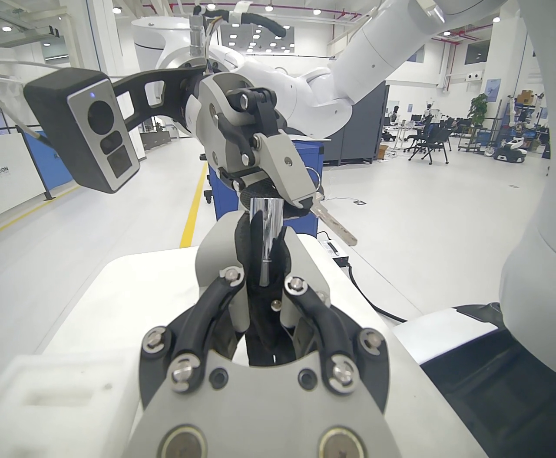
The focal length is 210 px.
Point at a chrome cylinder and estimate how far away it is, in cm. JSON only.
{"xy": [266, 232], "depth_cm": 11.8}
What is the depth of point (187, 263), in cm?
55.1
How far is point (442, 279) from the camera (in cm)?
137.9
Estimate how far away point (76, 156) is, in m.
0.12
